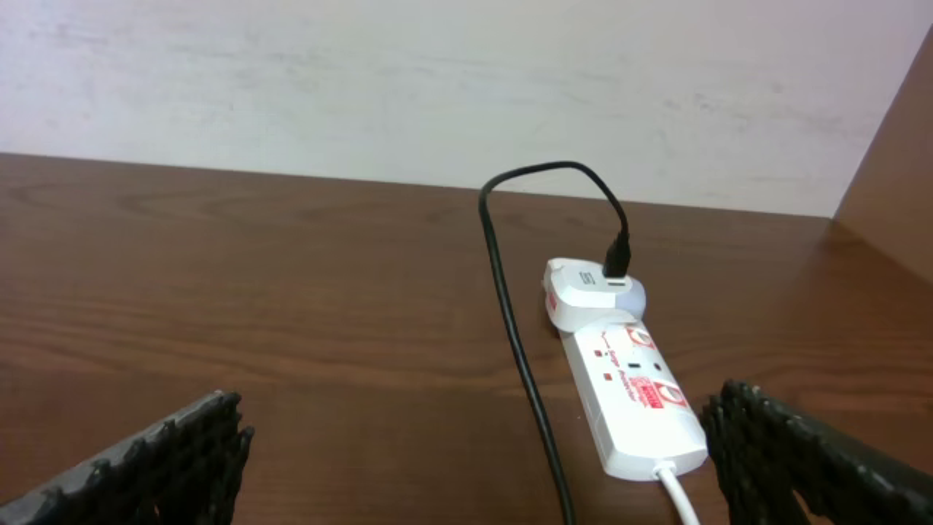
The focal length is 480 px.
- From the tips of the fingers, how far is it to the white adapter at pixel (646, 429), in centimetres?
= 21.4
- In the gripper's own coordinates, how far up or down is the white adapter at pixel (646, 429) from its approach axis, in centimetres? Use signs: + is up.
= -12.9
